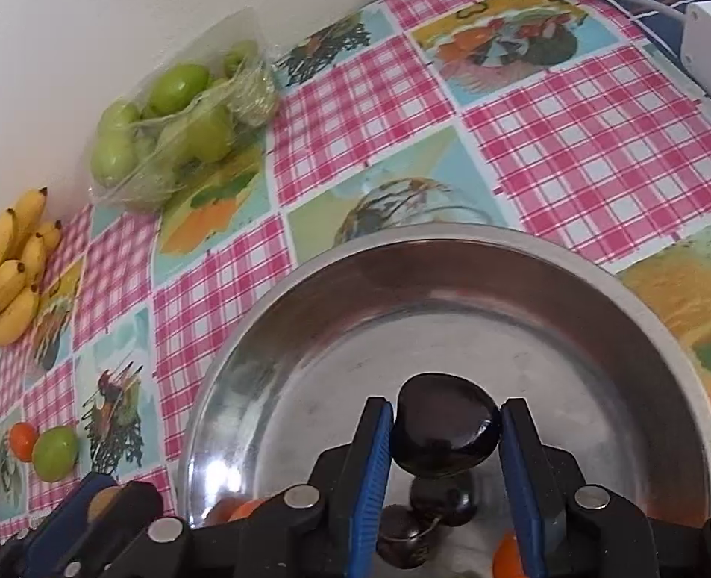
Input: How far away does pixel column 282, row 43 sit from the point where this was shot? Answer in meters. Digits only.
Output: 0.388
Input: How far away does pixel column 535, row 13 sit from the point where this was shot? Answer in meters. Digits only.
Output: 0.268
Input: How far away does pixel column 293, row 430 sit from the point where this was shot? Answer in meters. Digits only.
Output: 0.224
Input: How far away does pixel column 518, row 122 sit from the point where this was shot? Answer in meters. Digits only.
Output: 0.233
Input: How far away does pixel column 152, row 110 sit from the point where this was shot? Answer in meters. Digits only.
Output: 0.339
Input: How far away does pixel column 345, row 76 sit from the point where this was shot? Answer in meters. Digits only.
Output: 0.329
